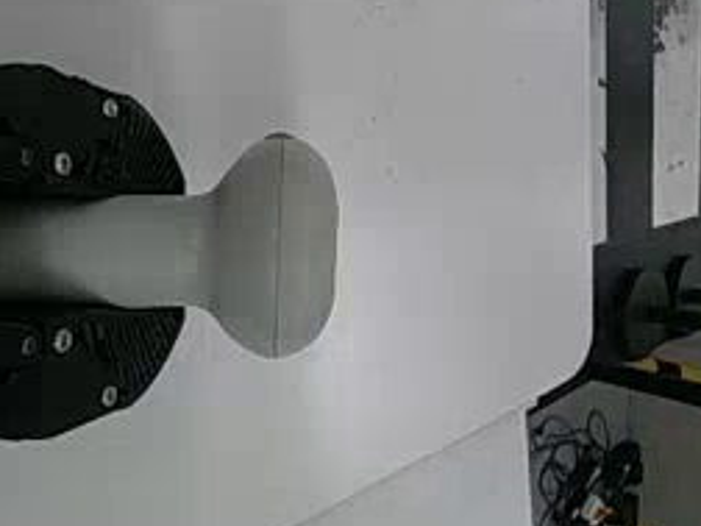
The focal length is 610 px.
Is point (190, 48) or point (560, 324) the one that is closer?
point (190, 48)

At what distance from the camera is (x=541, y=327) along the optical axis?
1.469 ft

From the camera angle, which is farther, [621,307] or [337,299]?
[621,307]

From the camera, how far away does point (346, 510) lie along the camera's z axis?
15.38 inches

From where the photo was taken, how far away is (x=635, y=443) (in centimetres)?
214.6

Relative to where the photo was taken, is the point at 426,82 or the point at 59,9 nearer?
the point at 59,9

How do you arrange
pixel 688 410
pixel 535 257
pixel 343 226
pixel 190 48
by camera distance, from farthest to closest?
pixel 688 410 → pixel 535 257 → pixel 343 226 → pixel 190 48

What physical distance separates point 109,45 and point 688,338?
2383mm

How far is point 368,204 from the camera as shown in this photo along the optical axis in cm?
33.3

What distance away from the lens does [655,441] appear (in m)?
2.126

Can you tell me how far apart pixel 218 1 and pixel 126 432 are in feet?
0.632

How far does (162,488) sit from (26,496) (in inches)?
2.20

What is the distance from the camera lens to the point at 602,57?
5.992 ft

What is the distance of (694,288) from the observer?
93.53 inches

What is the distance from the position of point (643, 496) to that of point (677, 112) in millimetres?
1419

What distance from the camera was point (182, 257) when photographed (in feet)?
0.607

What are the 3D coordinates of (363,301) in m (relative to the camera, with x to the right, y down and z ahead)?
(0.007, 0.022, 0.338)

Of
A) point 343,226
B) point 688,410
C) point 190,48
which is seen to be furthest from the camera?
point 688,410

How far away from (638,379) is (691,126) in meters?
1.404

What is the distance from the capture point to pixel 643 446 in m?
2.156

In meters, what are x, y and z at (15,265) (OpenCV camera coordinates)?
(-0.101, 0.001, 0.186)

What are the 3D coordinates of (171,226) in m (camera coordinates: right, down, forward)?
(-0.055, -0.011, 0.186)

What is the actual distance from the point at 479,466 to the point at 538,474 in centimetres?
151.0
